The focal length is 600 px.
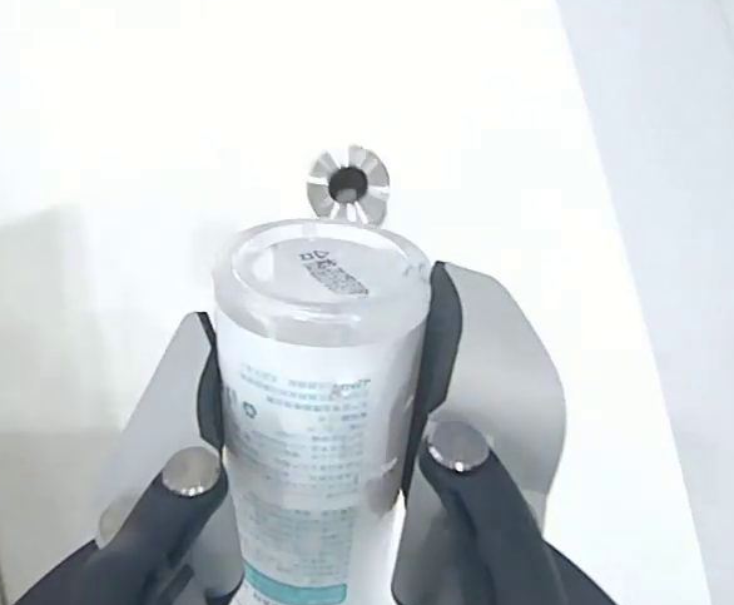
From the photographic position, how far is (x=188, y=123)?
32.9 centimetres

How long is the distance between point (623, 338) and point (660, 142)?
709mm

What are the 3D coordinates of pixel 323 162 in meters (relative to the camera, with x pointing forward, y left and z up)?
(0.279, 0.022, 0.061)

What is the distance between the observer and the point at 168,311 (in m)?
0.327

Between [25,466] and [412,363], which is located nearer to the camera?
[412,363]

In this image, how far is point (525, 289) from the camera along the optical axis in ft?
1.075

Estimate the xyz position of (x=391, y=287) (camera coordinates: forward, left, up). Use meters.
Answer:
(0.101, -0.003, 0.001)

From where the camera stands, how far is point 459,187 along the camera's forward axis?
0.329 m

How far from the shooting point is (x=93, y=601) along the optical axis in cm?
6.8

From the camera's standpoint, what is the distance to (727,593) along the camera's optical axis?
2.879 feet

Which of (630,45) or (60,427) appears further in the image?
(630,45)

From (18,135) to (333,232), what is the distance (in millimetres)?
296

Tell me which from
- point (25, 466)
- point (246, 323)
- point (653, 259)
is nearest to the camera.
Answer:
point (246, 323)

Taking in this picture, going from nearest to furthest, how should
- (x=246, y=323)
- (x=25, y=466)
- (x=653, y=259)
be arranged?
1. (x=246, y=323)
2. (x=25, y=466)
3. (x=653, y=259)

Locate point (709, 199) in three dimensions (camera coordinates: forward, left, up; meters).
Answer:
(0.909, -0.505, 0.145)

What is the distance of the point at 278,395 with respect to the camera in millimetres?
100

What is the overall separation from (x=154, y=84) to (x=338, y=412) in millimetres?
289

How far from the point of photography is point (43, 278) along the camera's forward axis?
0.328 meters

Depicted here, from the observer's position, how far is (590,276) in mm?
328

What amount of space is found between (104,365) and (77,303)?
37mm

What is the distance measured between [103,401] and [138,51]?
194mm

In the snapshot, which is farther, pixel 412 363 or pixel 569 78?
pixel 569 78

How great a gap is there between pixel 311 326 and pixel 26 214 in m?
0.299
